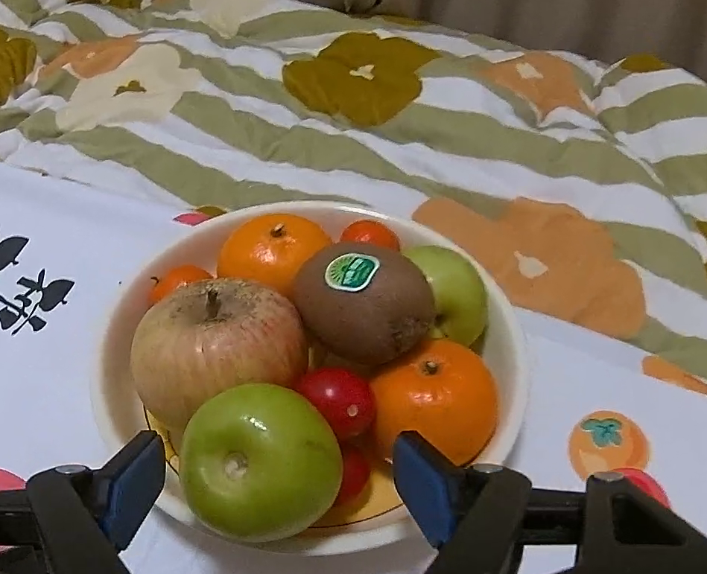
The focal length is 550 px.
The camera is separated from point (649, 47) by 104 cm.
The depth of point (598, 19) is 104 cm.
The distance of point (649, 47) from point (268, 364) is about 123 cm.
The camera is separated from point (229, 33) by 113 cm.
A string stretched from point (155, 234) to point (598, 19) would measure 113 cm.
